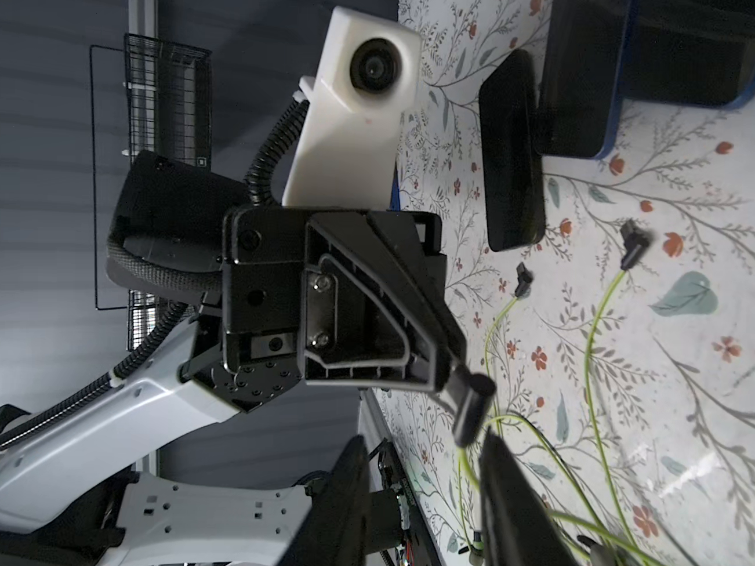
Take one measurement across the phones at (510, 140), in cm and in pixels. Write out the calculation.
True size ≈ 14.5 cm
Edge pixels: (505, 59), (517, 247)
Size in the image = √((517 - 505)² + (247 - 59)²) = 188 px
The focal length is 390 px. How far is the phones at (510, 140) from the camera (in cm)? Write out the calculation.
Depth = focal length × true size / size in the image = 390 × 14.5 / 188 = 30.1 cm
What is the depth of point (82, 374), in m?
0.610
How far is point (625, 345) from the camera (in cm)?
22.0
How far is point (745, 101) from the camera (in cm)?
16.6
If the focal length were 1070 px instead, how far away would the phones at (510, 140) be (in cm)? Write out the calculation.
Depth = focal length × true size / size in the image = 1070 × 14.5 / 188 = 82.5 cm
